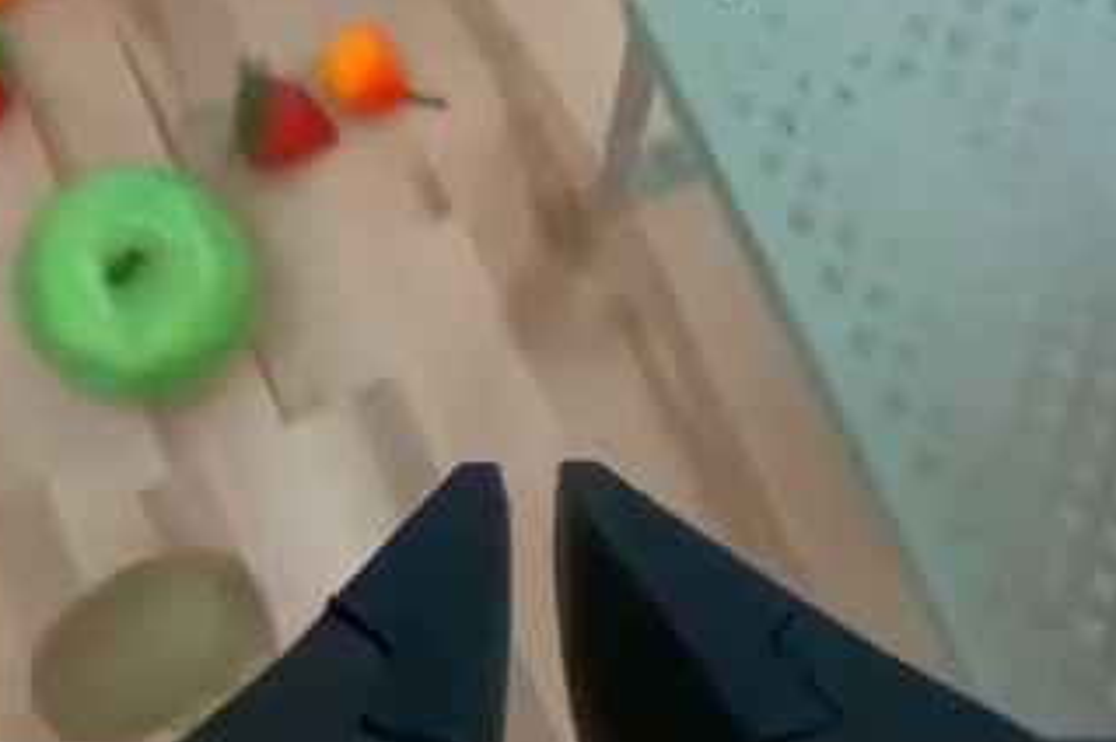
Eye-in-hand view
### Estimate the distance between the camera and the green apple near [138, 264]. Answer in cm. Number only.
35.4

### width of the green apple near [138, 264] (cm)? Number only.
7.4

